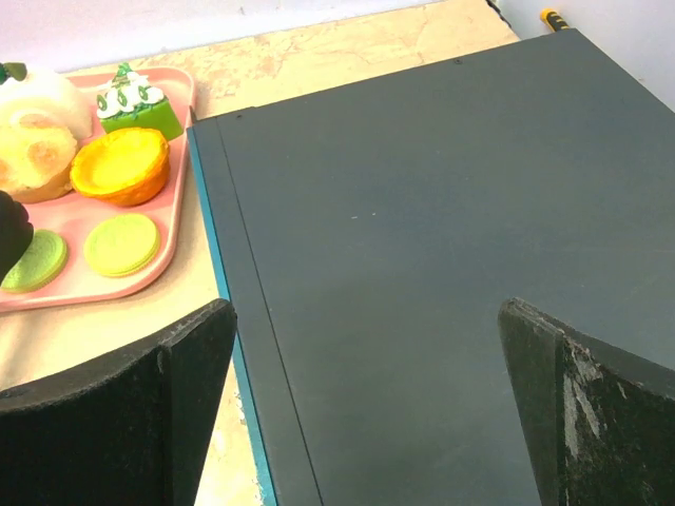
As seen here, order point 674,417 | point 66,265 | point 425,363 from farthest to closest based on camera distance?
point 66,265 > point 425,363 > point 674,417

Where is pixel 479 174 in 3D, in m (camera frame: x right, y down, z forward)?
(0.081, -0.045, 0.255)

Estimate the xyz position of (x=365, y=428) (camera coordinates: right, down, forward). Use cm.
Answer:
(1.1, 7.0, 18.1)

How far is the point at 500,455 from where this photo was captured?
0.17 m

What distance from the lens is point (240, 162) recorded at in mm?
274

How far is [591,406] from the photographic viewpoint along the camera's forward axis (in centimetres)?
8.0

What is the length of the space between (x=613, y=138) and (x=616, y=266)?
0.312ft

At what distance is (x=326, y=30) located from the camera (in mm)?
438

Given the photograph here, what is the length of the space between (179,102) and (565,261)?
0.32 meters

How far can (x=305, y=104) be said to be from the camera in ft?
0.99

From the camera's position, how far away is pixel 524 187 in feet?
0.81

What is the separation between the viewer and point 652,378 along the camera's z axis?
0.07 meters

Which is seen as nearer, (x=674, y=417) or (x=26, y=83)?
(x=674, y=417)

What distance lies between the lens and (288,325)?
210mm

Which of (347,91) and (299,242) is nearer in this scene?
(299,242)

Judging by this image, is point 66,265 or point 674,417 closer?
point 674,417

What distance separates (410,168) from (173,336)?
0.616 feet

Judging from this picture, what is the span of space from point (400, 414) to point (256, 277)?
0.09 m

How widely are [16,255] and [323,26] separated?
0.32m

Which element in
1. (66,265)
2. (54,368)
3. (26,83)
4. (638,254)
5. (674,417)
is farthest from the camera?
(26,83)

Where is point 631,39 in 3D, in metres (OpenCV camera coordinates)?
(0.224, -0.163, 0.333)

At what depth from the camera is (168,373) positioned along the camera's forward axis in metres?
0.10

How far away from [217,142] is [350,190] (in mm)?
92
